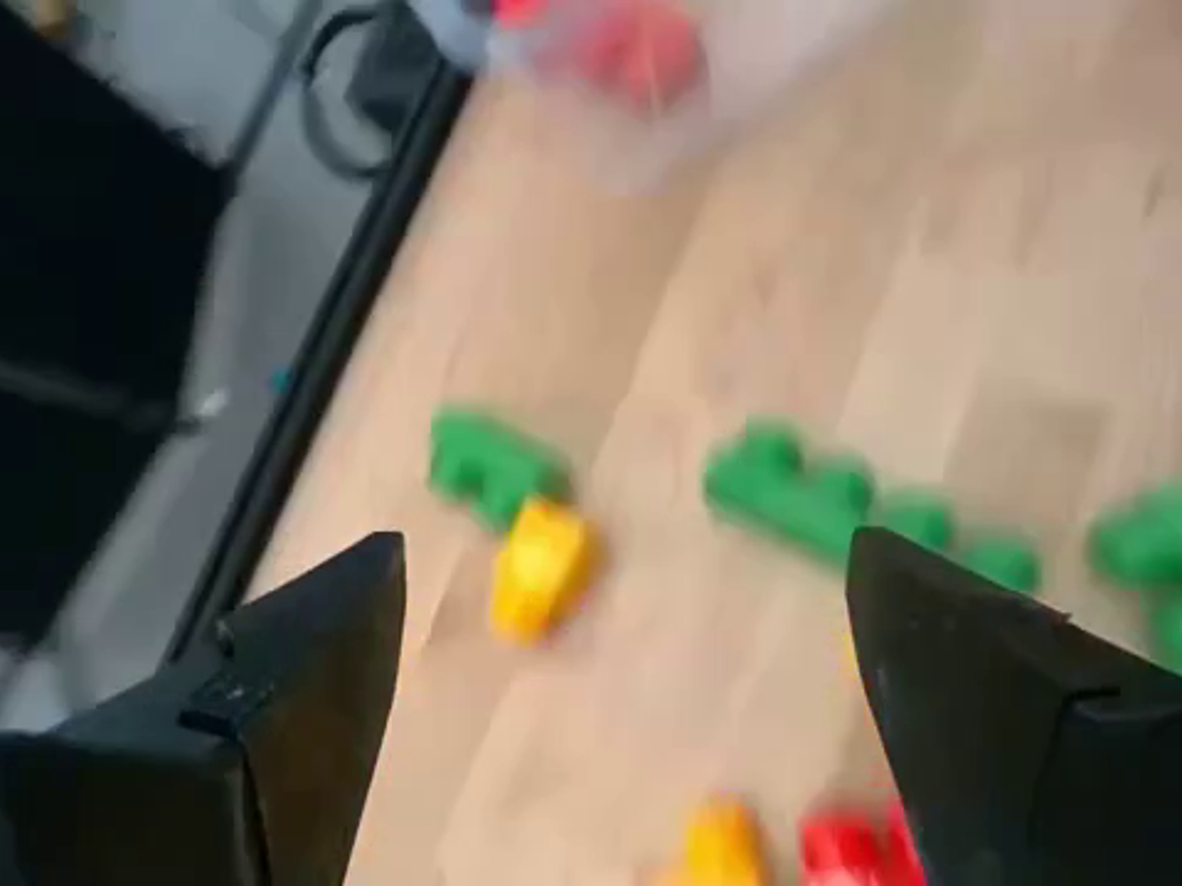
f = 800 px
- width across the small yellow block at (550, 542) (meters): 0.042
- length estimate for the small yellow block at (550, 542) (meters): 0.062
